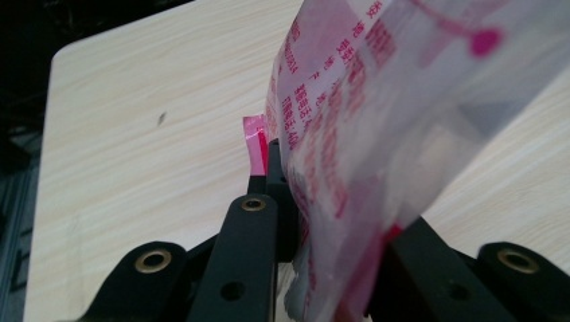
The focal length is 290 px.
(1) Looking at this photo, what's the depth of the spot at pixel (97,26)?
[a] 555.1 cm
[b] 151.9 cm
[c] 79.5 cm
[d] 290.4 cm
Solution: [b] 151.9 cm
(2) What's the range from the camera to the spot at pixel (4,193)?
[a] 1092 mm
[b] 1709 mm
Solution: [a] 1092 mm
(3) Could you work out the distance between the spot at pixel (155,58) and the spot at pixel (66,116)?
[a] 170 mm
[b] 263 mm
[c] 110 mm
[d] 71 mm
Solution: [c] 110 mm
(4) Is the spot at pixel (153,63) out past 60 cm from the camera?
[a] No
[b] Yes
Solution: [a] No
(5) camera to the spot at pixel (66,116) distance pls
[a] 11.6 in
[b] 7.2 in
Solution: [a] 11.6 in
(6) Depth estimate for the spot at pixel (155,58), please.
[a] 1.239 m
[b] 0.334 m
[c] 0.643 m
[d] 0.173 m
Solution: [b] 0.334 m
